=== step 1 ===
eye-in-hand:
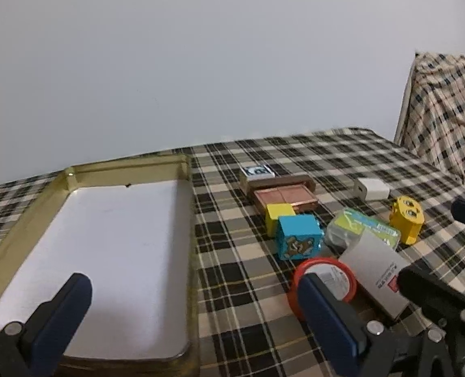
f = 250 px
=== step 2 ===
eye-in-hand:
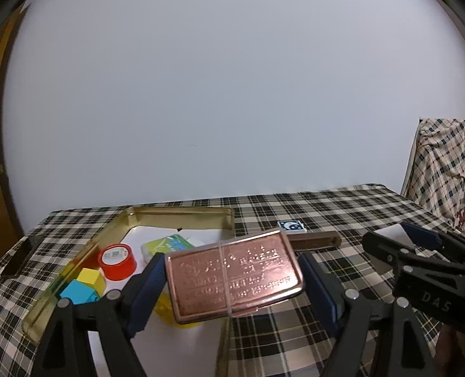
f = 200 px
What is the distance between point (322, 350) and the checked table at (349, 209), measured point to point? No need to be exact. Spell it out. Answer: fourteen inches
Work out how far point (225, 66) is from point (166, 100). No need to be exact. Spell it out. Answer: six inches
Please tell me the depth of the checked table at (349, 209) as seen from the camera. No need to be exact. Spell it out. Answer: sixteen inches
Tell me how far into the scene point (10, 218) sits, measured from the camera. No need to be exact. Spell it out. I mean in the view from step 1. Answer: eleven inches
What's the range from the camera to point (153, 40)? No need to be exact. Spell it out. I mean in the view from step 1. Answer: sixteen inches
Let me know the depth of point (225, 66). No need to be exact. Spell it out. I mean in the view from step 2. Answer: sixteen inches
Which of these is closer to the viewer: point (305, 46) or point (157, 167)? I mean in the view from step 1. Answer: point (157, 167)
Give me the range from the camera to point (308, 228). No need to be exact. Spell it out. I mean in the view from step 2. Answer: thirteen inches
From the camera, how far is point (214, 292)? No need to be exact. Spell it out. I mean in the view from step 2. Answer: four inches
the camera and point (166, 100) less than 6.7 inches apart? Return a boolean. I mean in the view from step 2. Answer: false
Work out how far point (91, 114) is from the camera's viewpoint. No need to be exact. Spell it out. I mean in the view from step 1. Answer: seventeen inches
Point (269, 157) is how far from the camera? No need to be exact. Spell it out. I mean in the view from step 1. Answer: nineteen inches
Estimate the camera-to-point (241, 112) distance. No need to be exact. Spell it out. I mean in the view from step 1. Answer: twenty-one inches
